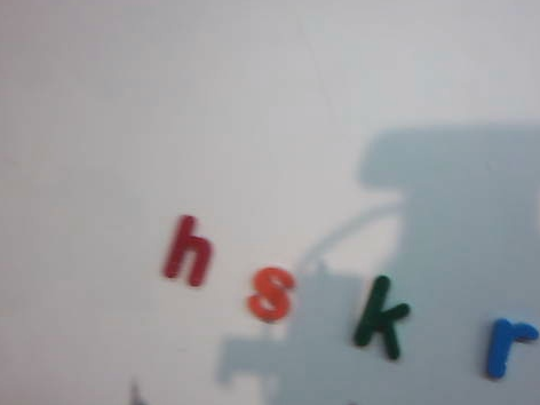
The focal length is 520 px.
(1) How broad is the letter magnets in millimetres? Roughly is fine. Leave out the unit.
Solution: 17
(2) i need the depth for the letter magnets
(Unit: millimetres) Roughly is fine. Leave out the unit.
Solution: 241
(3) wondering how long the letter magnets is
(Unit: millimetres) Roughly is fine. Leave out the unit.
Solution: 26
